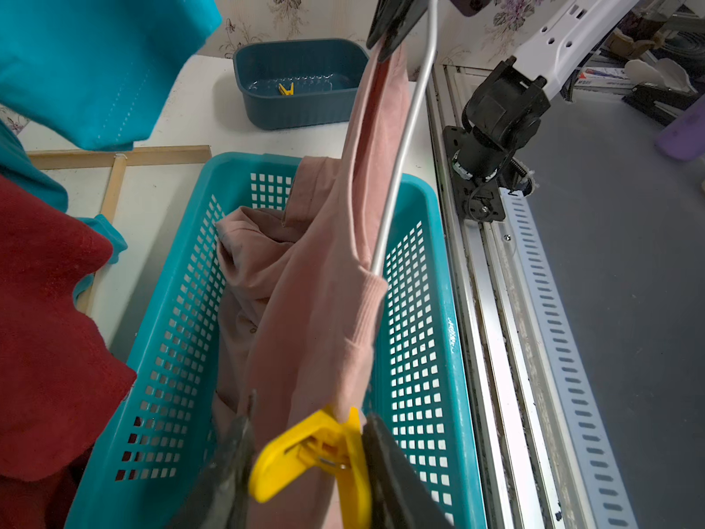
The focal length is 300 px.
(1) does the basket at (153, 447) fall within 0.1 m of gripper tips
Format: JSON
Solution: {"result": false}
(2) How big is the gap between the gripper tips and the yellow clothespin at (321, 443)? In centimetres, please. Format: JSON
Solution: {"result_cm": 0.7}
